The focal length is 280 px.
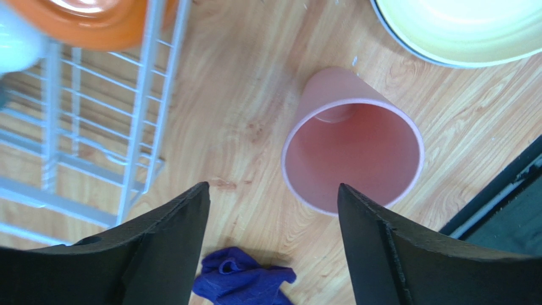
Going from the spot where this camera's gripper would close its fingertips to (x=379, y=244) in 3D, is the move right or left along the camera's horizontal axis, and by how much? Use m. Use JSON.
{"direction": "right", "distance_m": 0.035}

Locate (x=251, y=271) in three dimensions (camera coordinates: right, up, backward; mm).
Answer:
(-33, -164, -386)

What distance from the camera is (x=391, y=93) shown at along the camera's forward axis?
0.275 m

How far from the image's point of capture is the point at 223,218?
38.6 centimetres

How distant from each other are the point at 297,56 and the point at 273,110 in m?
0.061

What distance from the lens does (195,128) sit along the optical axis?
0.316m

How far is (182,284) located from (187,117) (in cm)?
23.3

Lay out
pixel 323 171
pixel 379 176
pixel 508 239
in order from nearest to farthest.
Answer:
1. pixel 379 176
2. pixel 323 171
3. pixel 508 239

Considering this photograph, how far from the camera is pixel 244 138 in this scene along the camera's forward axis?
1.039 feet

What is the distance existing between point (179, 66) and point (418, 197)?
31.6 cm

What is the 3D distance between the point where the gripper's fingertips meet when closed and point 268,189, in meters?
0.205

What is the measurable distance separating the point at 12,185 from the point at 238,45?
9.45 inches

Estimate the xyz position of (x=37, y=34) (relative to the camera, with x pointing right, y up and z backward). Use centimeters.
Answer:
(-17.3, 8.8, -19.8)

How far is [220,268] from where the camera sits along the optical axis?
0.379 m

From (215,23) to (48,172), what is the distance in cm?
22.3

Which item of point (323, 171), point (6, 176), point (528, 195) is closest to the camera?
point (323, 171)

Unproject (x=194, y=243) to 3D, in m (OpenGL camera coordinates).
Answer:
(-0.035, -0.038, -0.120)

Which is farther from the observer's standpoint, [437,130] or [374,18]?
[437,130]

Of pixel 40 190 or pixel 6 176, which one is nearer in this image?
pixel 40 190

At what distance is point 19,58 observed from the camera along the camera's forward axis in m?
0.197

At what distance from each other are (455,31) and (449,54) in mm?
21

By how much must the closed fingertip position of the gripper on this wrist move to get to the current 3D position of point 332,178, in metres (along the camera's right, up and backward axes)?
(0.047, 0.000, -0.072)

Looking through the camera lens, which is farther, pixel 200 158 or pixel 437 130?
pixel 200 158

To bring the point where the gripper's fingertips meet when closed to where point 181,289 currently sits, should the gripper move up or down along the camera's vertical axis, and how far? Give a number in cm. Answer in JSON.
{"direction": "down", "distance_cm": 3.2}

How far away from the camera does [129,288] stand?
6.7 cm

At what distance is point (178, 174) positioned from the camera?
35.3cm

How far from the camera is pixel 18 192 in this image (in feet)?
0.787
